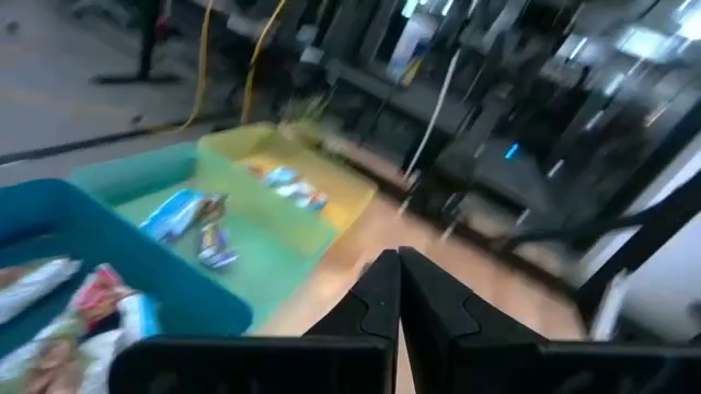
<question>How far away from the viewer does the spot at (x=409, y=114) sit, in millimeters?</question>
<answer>1039 millimeters</answer>
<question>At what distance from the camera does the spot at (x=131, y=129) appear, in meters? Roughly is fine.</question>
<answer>2.22 meters</answer>
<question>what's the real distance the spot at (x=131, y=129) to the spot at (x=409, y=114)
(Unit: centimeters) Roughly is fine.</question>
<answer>196 centimeters</answer>
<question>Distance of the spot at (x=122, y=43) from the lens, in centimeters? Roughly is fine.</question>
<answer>340 centimeters</answer>
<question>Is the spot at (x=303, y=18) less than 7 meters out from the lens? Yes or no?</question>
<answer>Yes</answer>
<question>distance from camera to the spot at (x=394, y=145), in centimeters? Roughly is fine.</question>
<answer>110 centimeters</answer>
